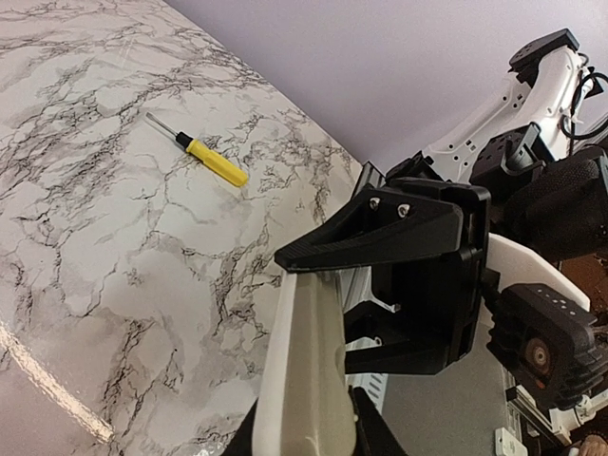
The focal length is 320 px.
Is the surface at (297, 369) nearer the camera than the surface at (148, 320), or is it the reverse? Use a full sentence.
Answer: Of the surface at (297, 369) and the surface at (148, 320), the shallower in depth is the surface at (297, 369).
Is the surface at (399, 123) nearer the camera than the surface at (574, 89), or is it the reverse? Use a full sentence.
Answer: Of the surface at (399, 123) and the surface at (574, 89), the shallower in depth is the surface at (574, 89).
Is the surface at (75, 217) nearer the camera than the surface at (518, 423), or is it the reverse? Use a full sentence.
Answer: Of the surface at (75, 217) and the surface at (518, 423), the shallower in depth is the surface at (75, 217).
Estimate the camera's range to the surface at (475, 370). (in centimeters) No need to be exact. Use a full sentence.
Answer: The depth of the surface at (475, 370) is 50 centimeters.
